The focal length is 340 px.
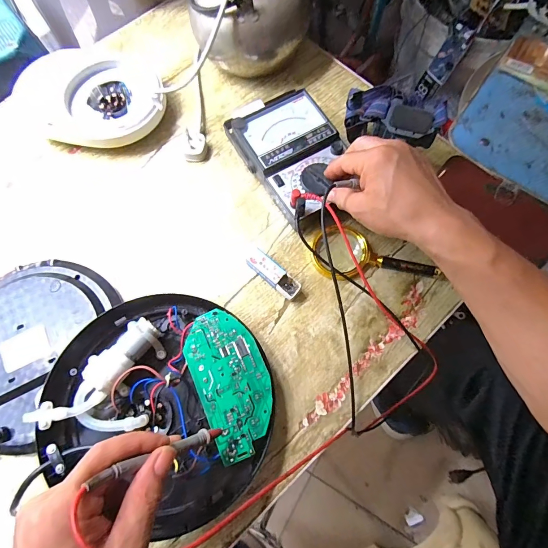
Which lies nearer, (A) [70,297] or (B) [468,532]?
(A) [70,297]

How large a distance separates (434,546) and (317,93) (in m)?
0.81

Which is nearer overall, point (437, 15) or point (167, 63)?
point (167, 63)

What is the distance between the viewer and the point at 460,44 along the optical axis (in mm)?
679

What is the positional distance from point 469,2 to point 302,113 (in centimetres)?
50.2

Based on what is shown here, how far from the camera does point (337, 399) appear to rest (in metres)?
0.38

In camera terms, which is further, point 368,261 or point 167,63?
point 167,63

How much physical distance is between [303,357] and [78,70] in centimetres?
53.6

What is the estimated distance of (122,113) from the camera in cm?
48.9

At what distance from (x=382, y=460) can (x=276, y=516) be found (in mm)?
266

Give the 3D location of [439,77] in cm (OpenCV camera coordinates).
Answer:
(35.8, -42.5, 73.7)

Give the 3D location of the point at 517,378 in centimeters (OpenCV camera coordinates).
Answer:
(21.4, 9.2, 30.1)

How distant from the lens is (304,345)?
0.39 meters

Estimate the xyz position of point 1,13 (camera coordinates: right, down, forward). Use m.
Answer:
(-0.467, -0.446, 0.584)

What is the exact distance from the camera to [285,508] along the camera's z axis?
753mm

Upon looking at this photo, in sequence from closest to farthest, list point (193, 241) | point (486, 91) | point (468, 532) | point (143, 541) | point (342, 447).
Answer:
1. point (143, 541)
2. point (193, 241)
3. point (486, 91)
4. point (468, 532)
5. point (342, 447)

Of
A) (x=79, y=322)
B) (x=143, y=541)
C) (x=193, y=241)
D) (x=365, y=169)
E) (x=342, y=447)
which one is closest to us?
(x=143, y=541)

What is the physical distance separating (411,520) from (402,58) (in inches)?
40.63

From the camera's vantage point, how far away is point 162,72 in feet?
1.72

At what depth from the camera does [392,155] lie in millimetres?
320

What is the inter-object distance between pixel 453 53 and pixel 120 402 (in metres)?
0.86

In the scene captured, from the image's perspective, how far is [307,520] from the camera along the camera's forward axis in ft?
2.45

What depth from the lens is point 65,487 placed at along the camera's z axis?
8.13 inches
